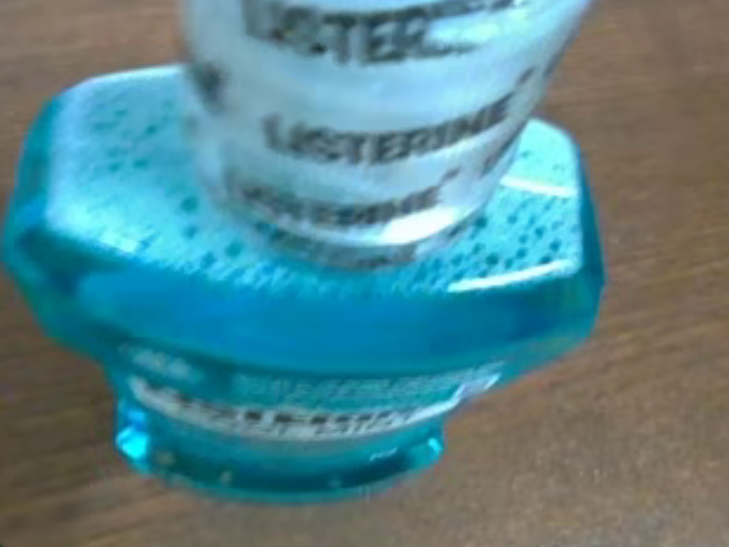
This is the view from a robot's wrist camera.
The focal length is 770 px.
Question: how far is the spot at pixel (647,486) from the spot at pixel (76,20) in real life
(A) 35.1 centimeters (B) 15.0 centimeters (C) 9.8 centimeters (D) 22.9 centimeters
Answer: D

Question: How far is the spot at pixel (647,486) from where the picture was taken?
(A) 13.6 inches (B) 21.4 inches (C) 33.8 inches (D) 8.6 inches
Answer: D

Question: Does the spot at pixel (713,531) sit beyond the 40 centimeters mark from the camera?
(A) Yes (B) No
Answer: B

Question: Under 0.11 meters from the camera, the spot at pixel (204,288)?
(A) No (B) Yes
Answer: B

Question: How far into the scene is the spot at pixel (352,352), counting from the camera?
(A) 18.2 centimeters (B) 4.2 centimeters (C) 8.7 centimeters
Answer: C

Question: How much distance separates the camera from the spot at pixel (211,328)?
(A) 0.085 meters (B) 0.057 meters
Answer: A

